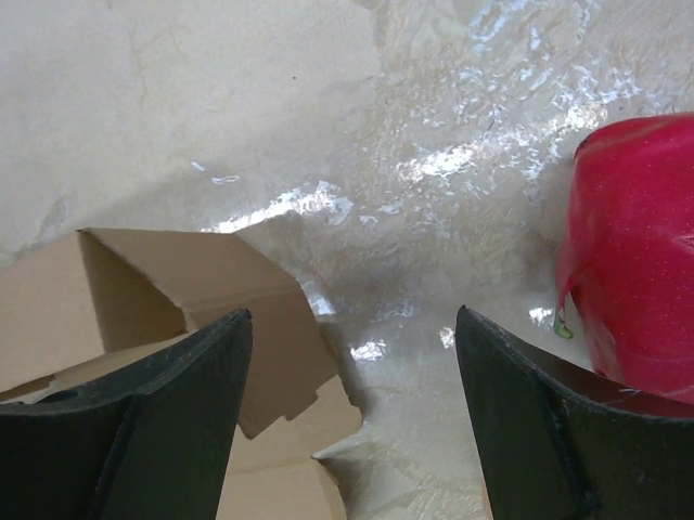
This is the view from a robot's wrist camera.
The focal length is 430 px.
How much left-right adjustment before the fingers are lined up with the box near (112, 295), in inches? Reply in plain English.
The left-right offset of the box with respect to the end effector is 3.6 inches left.

Along the tool's pointing axis, how far past the tip is the box, in inches? Reply in plain English.
The along-axis distance from the fingertips to the box works out to 0.5 inches.

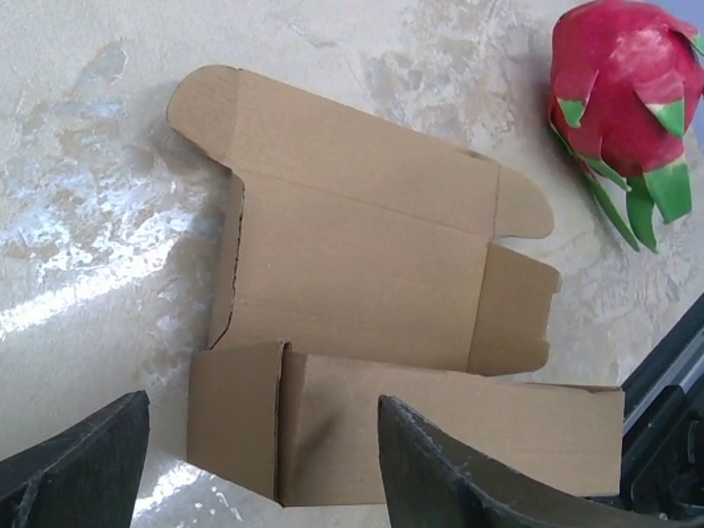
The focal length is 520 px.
How much left-right adjustment before the fingers are lined up with the dragon fruit, in inches? Reply in plain English.
The left-right offset of the dragon fruit with respect to the end effector is 8.9 inches right.

Along the tool's pointing axis, how far past the tip is the dragon fruit, in inches? Reply in plain English.
The along-axis distance from the fingertips to the dragon fruit works out to 10.1 inches.

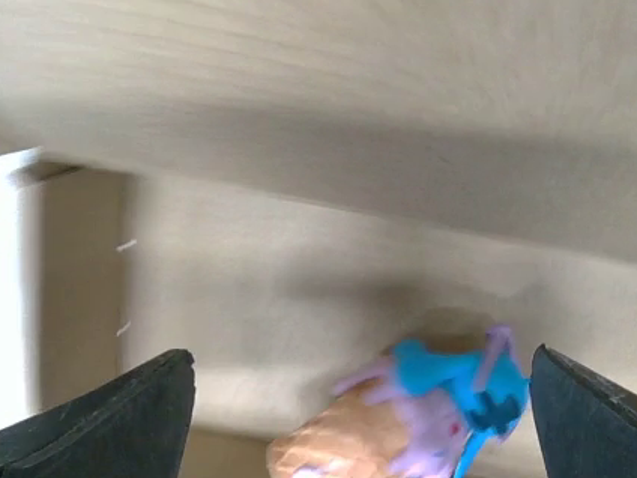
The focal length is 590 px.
How much left-right adjustment before the fingers are lined up with the small toy ice-cream cone near (341, 454), in inches? Reply in plain English.
The left-right offset of the small toy ice-cream cone near (341, 454) with respect to the end effector is 0.2 inches left.

